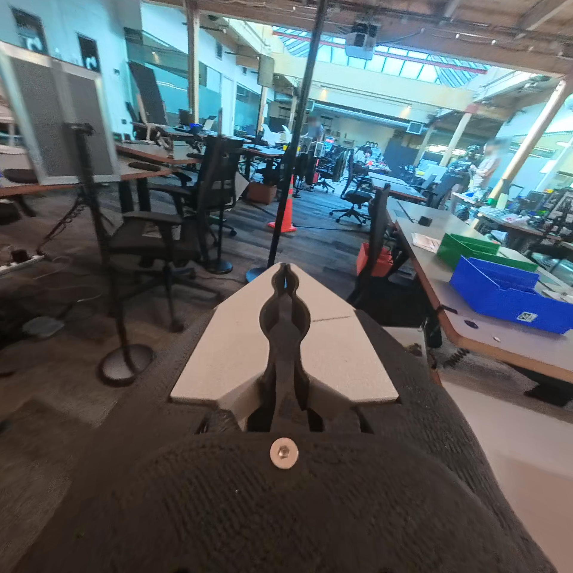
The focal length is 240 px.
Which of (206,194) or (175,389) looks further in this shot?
(206,194)

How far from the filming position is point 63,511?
0.151 ft

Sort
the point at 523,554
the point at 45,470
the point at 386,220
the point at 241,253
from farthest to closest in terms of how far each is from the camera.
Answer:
the point at 241,253 → the point at 386,220 → the point at 45,470 → the point at 523,554

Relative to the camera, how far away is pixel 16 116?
1.968 ft

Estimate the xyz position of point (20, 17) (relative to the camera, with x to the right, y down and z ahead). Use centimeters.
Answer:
(-457.4, -461.5, 412.8)

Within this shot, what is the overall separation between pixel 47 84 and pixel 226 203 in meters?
1.913

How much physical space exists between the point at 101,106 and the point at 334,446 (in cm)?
109.4

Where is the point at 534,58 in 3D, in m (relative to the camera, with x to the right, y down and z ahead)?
(4.326, -3.977, 4.201)

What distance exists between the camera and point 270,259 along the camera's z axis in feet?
6.316

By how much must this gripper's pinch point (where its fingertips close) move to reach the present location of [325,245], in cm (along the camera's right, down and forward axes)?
(50.8, -52.2, 300.7)

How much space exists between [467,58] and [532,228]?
3.588 metres

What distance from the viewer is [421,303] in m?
1.021

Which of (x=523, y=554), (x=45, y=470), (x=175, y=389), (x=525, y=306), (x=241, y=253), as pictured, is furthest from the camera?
(x=241, y=253)

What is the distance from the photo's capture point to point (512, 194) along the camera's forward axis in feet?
15.695

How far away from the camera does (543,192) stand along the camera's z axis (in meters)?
3.650

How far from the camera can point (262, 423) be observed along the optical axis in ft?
3.646

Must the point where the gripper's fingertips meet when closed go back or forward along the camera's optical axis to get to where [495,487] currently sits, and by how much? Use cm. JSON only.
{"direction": "back", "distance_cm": 10.5}

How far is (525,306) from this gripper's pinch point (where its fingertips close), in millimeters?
854

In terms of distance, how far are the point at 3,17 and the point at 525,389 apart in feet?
27.768

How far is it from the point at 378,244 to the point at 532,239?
4.116m

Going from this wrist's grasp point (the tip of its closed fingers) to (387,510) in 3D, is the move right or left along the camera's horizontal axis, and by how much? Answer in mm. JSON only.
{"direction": "right", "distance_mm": 18}

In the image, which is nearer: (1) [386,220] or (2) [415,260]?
(2) [415,260]

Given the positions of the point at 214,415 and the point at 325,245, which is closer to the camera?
the point at 214,415

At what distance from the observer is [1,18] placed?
3.952 meters

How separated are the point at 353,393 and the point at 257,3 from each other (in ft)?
23.705

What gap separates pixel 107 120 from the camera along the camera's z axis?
77.9 centimetres

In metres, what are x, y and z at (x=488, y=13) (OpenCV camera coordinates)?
(3.420, -4.617, 4.067)
